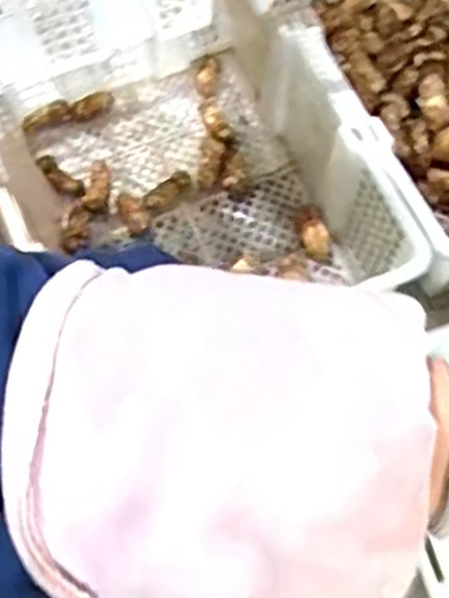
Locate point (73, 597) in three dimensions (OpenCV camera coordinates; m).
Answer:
(-0.049, 0.097, 0.271)

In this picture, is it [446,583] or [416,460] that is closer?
[416,460]

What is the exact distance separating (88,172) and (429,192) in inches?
16.12

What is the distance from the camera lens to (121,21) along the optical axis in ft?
2.639

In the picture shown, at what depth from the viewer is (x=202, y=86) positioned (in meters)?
1.014

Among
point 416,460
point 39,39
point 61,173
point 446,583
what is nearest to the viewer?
point 416,460

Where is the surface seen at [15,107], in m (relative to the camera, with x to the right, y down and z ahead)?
(-0.256, -0.235, 0.979)

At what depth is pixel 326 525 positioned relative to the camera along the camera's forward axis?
247 millimetres

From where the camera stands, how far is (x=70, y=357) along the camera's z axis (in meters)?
0.266

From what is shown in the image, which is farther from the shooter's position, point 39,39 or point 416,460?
point 39,39

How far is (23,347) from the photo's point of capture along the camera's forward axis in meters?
0.269

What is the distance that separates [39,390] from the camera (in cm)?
26.2

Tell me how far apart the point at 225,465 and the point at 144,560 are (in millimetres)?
44

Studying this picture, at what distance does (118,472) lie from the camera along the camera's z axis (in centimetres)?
25.4

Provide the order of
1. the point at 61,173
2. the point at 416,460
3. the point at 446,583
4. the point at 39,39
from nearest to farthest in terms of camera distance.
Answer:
the point at 416,460 < the point at 446,583 < the point at 39,39 < the point at 61,173

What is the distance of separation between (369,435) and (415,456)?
0.049ft

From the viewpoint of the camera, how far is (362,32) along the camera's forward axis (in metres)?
1.014

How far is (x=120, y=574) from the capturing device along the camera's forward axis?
10.45 inches

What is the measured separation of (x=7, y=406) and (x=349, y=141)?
61.7 centimetres

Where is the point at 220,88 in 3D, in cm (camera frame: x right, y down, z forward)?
(-0.5, -27.3, 103.0)

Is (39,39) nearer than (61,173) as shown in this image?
Yes

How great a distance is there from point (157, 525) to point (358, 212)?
2.100 ft

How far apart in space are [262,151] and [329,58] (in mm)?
170
